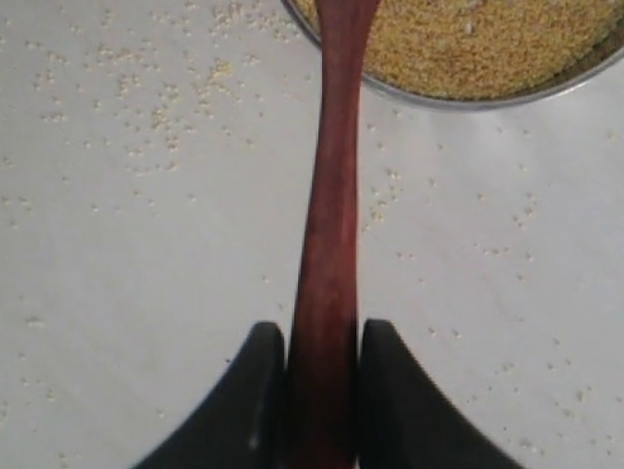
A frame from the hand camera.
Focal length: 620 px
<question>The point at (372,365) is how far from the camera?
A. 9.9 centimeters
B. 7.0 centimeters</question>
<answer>A. 9.9 centimeters</answer>
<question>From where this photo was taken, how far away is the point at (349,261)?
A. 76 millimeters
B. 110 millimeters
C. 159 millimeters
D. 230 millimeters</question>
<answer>B. 110 millimeters</answer>
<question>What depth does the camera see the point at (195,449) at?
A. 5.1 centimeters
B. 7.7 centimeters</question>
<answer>B. 7.7 centimeters</answer>
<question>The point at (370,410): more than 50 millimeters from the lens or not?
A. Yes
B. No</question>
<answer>A. Yes</answer>
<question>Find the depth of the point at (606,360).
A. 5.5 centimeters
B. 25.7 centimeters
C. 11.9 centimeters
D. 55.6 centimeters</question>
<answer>B. 25.7 centimeters</answer>
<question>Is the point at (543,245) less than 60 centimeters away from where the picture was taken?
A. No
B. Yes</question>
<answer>B. Yes</answer>
